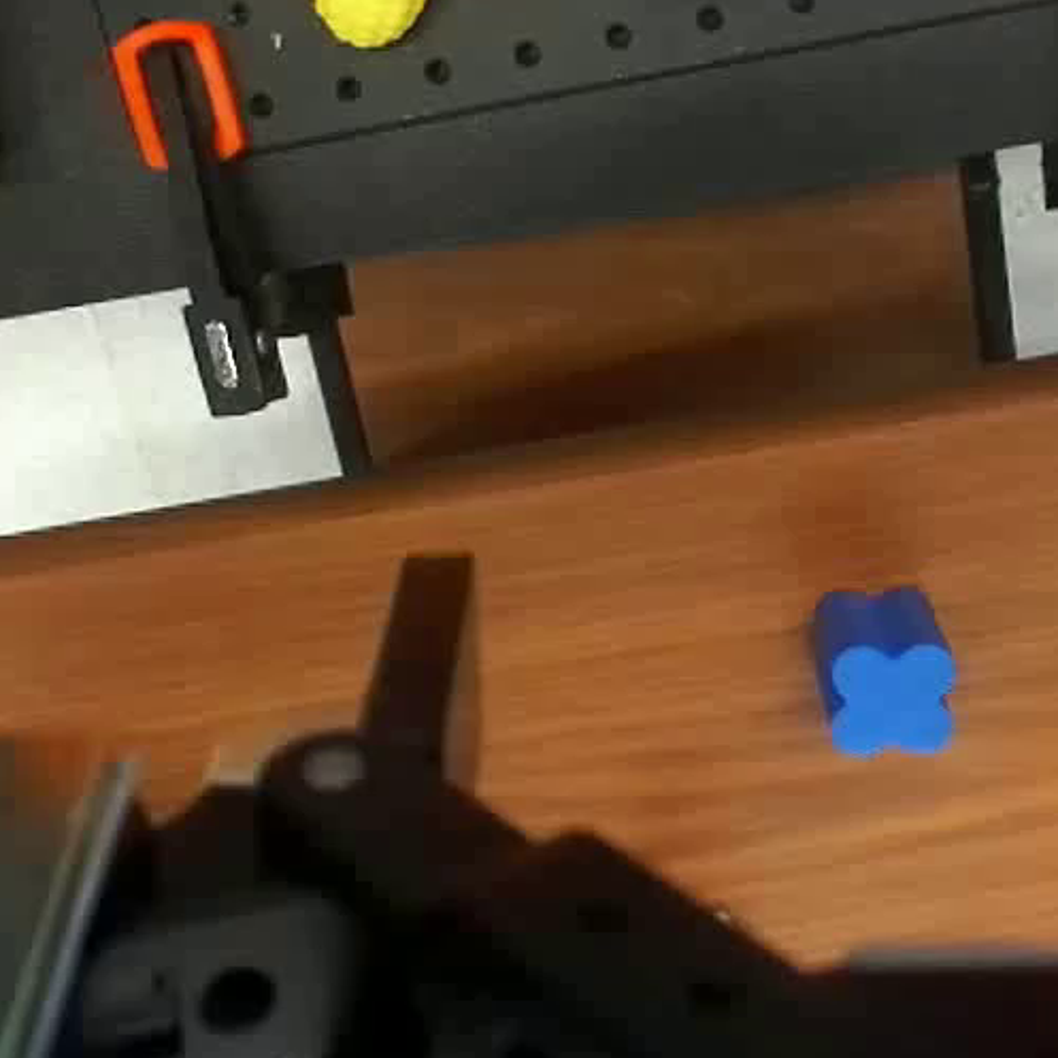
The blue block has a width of 3.9cm.
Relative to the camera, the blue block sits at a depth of 45.0cm.
